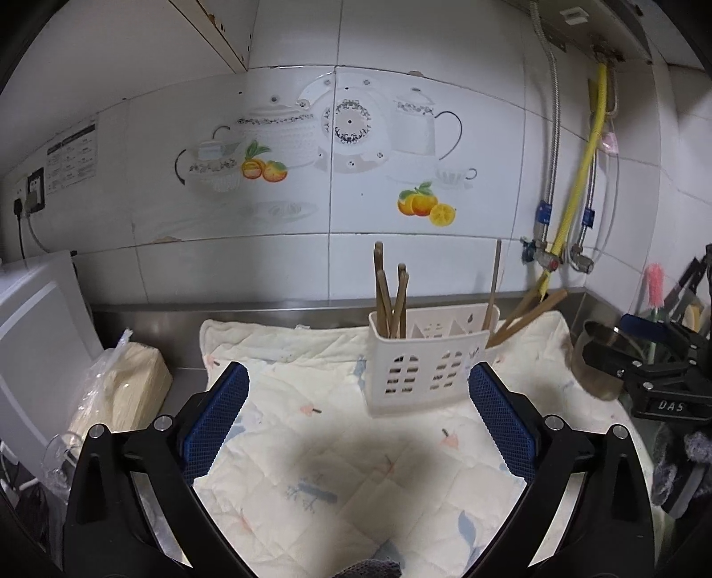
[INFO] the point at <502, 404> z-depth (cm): 7.9
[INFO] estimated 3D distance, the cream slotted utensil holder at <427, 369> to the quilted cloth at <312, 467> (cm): 19.0
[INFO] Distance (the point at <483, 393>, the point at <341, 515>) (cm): 25.1
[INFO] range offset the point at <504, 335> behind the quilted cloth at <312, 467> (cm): 6.6
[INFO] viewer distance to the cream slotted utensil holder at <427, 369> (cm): 32.6
